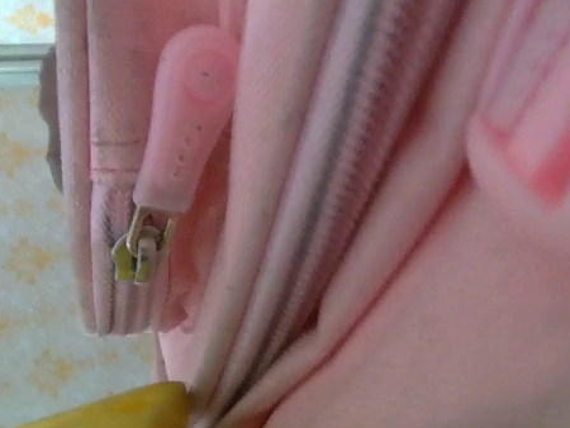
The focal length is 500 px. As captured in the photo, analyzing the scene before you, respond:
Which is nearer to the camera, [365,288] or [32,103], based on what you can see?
[365,288]

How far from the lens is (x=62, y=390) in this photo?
0.624 m

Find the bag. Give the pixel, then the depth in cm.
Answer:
[432,299], 6.6 cm

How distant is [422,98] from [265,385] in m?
0.054

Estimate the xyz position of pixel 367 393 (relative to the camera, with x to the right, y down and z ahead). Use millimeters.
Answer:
(12, 26, 72)

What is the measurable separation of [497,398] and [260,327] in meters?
0.037

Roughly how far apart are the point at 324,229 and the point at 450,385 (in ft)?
0.090

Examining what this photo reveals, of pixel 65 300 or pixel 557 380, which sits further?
pixel 65 300

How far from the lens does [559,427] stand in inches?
2.41

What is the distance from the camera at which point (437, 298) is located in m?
0.065

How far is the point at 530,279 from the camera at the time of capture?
0.194 feet

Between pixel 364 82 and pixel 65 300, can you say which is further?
pixel 65 300

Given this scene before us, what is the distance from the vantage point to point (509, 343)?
61 mm

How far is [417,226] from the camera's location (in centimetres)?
6.8

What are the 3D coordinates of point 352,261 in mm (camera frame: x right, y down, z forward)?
(10, 7, 73)

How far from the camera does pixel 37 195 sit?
0.661 m

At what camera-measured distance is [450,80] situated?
64 mm
